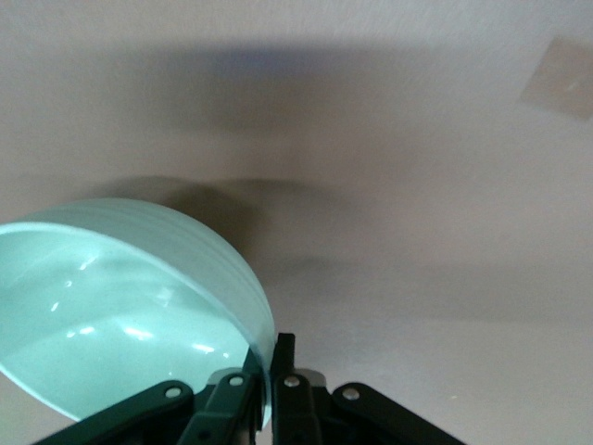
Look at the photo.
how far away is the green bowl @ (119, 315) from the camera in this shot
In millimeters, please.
About 187 millimeters
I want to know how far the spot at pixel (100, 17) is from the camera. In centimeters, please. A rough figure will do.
About 14 centimeters
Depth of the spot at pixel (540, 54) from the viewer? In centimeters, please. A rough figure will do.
About 13 centimeters
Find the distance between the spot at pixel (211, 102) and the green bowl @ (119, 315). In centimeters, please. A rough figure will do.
About 12 centimeters
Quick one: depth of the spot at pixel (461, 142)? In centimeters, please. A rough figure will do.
About 15 centimeters
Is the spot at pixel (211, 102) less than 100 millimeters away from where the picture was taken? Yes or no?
No
